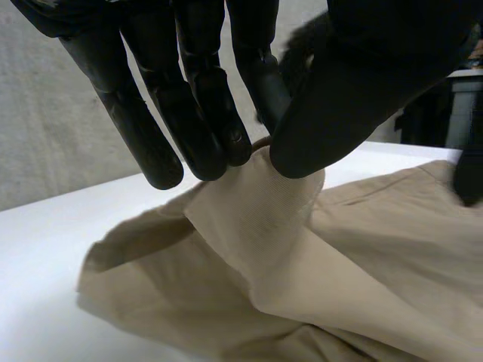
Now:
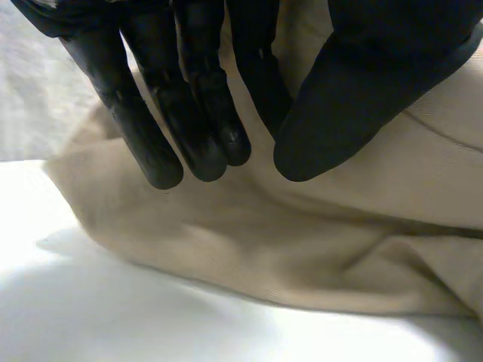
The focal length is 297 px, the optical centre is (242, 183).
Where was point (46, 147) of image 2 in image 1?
[81, 178]
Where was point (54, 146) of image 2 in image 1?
[87, 177]
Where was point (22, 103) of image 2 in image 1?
[58, 146]
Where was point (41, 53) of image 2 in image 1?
[68, 101]
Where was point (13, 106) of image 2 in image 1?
[52, 150]
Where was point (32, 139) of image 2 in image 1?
[69, 174]
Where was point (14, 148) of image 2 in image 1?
[57, 184]
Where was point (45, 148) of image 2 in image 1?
[81, 179]
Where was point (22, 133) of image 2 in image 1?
[61, 170]
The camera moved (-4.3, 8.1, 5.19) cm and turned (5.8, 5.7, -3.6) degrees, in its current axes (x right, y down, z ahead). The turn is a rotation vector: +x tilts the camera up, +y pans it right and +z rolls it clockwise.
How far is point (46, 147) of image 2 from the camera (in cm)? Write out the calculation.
Match in image 1: (81, 178)
Lens distortion: small
With the camera's turn undone = (81, 178) rotated by (-5.8, -5.7, 3.6) degrees = (40, 197)
Disparity in y = 197 − 147 = 50 px
Pixels from centre = 197 − 183 = 14 px
Depth = (focal length × move down − pixels from centre × move ahead) ÷ disparity = (297 × 8.1 − 14 × 5.19) ÷ 50 = (2405.7 − 72.66) ÷ 50 = 2333.04 ÷ 50 = 46.7 cm
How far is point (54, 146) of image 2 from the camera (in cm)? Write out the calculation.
Match in image 1: (87, 177)
Lens distortion: small
With the camera's turn undone = (87, 177) rotated by (-5.8, -5.7, 3.6) degrees = (47, 196)
Disparity in y = 196 − 146 = 50 px
Pixels from centre = 196 − 183 = 13 px
Depth = (focal length × move down − pixels from centre × move ahead) ÷ disparity = (297 × 8.1 − 13 × 5.19) ÷ 50 = (2405.7 − 67.47) ÷ 50 = 2338.23 ÷ 50 = 46.8 cm
